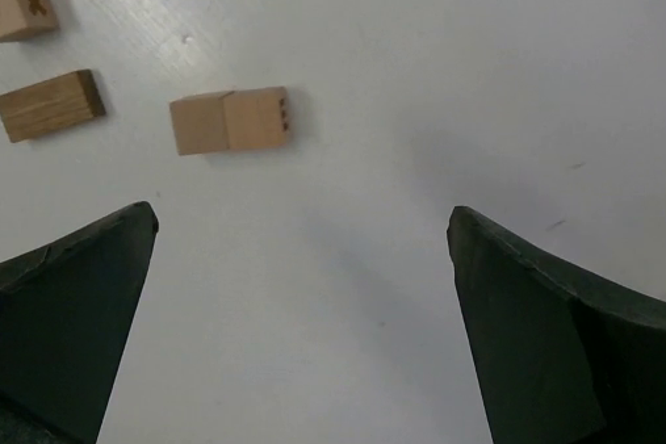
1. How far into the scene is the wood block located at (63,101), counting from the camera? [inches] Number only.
11.9
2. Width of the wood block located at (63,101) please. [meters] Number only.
0.029
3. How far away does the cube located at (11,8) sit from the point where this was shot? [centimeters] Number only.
27.8
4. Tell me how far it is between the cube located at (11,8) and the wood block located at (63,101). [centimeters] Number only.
5.7
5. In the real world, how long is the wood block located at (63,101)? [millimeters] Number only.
61
